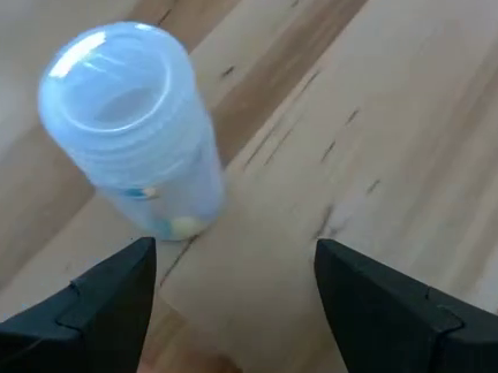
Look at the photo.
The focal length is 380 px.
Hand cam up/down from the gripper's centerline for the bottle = up
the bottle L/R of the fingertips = left
